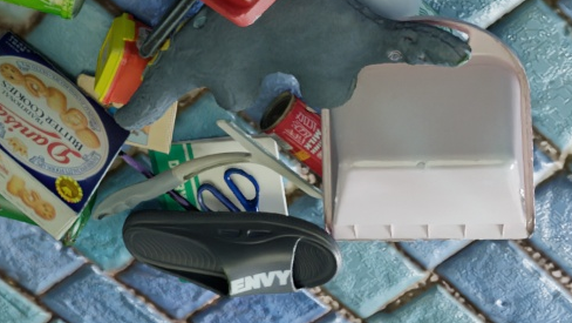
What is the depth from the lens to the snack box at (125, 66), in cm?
114.9
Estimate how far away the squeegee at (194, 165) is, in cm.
119.3
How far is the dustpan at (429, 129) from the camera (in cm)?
111.8
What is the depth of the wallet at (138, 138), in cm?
121.7
